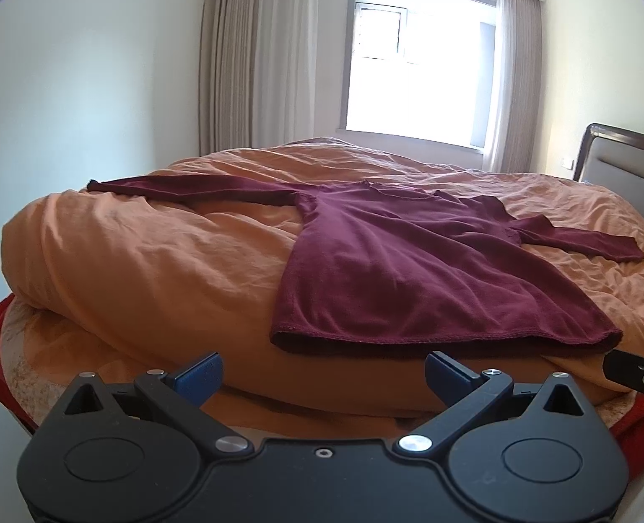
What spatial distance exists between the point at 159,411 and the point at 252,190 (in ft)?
1.602

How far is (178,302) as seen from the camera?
24.4cm

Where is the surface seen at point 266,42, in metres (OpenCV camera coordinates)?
(-0.523, -2.062, 2.392)

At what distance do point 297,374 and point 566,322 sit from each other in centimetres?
27.5

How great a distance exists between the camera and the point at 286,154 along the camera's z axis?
0.837 metres

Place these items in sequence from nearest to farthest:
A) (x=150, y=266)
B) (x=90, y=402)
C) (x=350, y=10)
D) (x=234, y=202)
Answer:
1. (x=90, y=402)
2. (x=150, y=266)
3. (x=234, y=202)
4. (x=350, y=10)

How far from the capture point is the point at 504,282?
1.054 ft

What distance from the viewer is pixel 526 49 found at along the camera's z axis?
6.596 feet

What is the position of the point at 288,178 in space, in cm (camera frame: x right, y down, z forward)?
(-7.7, -19.0, 70.1)

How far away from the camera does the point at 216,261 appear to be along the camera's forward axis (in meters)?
0.290

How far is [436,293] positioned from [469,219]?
31.5 cm

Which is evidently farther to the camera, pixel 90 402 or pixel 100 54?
pixel 100 54

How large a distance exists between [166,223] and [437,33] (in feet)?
11.515

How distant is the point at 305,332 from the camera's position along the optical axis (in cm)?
21.1

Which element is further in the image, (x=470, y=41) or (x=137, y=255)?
(x=470, y=41)

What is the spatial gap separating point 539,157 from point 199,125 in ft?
10.883

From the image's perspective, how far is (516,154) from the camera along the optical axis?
8.282ft

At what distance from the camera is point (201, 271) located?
0.269m

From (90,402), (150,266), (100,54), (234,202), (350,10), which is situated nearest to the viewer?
(90,402)

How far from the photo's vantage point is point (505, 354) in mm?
218

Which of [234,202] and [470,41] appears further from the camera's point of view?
[470,41]

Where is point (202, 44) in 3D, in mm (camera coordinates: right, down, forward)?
(-1155, -2135, 2360)

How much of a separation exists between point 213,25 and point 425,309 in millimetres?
3304
